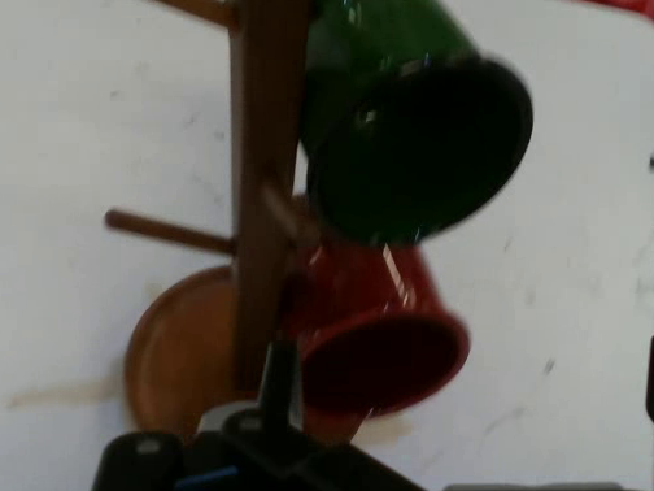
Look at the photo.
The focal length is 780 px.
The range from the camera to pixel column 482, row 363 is 50.5cm.
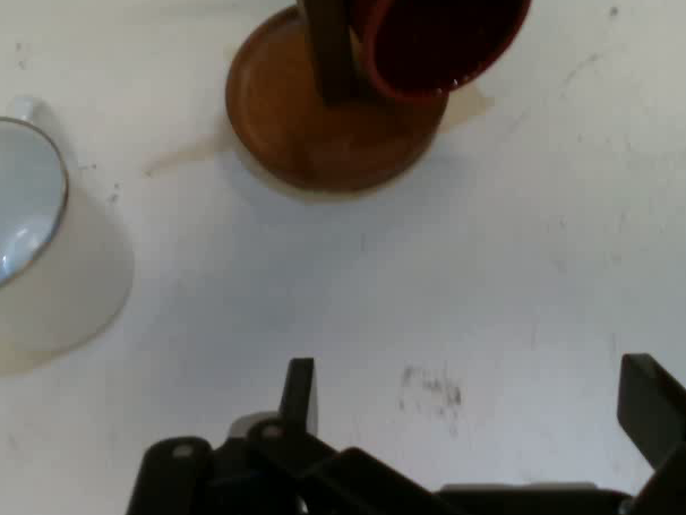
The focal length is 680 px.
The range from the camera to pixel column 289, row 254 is 42.6cm.
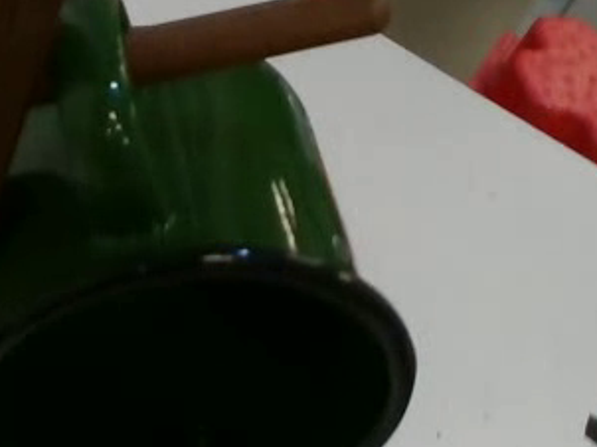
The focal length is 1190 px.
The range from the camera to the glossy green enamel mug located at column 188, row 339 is 26.5cm.
